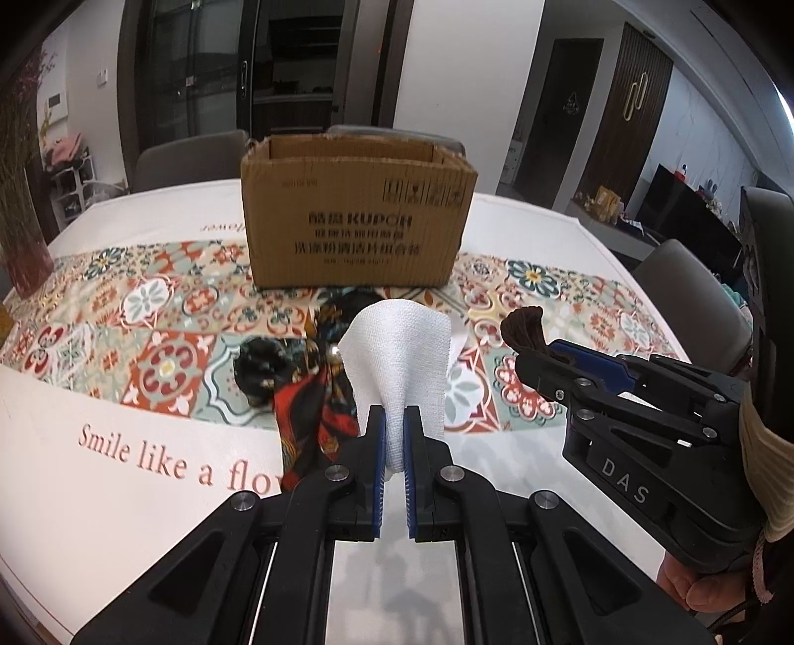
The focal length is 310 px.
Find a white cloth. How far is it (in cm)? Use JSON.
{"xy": [397, 357], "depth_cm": 12.9}
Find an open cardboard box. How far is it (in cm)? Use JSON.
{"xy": [358, 214], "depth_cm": 27.8}
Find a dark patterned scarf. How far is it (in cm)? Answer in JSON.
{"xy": [308, 392], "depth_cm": 19.5}
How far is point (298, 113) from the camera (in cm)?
250.5
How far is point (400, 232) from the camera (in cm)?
30.2
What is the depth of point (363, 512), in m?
0.07
